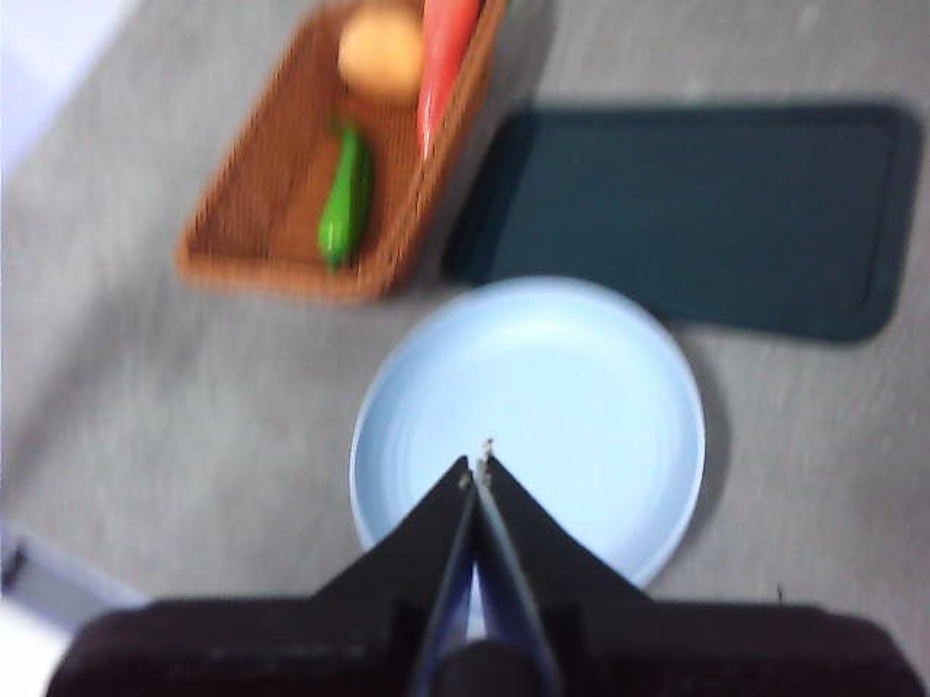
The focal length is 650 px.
the dark flat tray at pixel x=698, y=219 left/right of gripper ... right
the plate at pixel x=526, y=421 left/right of gripper ... right
TCP advance needed to reach the plate at pixel x=526, y=421 (cm) ... 23.7
gripper approach offset of the dark flat tray at pixel x=698, y=219 (cm) ... 29.1
